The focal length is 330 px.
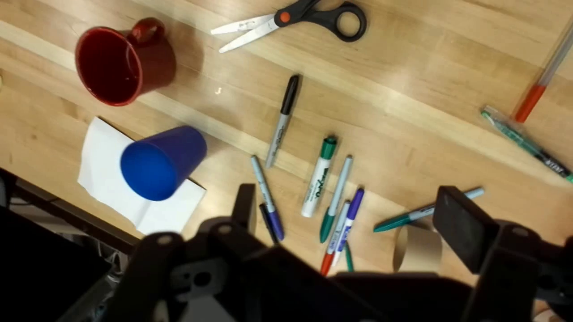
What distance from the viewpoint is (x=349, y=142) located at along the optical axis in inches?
16.69

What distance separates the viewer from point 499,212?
1.336 feet

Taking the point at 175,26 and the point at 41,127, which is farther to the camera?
the point at 41,127

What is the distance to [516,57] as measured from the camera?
344mm

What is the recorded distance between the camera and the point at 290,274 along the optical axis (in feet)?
0.28

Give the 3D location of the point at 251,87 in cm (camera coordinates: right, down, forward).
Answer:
(-4.7, -9.7, 43.0)

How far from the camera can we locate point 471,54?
35.3cm

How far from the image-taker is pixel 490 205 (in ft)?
1.33

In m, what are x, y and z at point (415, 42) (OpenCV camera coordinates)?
(0.142, -0.131, 0.362)

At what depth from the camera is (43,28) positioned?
1.560ft

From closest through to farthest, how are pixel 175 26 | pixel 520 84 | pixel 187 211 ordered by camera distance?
pixel 520 84 → pixel 175 26 → pixel 187 211

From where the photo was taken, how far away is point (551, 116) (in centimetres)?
35.5

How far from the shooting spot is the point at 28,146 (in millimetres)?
577

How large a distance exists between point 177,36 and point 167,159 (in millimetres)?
162

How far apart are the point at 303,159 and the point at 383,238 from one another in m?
0.16

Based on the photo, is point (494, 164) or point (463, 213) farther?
point (494, 164)

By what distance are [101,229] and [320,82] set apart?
123.2cm

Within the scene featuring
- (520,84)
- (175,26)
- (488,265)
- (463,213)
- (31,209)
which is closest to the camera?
(488,265)

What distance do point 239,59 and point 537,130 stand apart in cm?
35.6

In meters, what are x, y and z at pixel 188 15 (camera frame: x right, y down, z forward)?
(-0.124, -0.184, 0.415)

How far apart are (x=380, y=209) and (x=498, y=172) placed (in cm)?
14.6

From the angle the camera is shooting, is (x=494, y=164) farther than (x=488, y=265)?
Yes

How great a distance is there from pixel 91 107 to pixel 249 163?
0.872ft
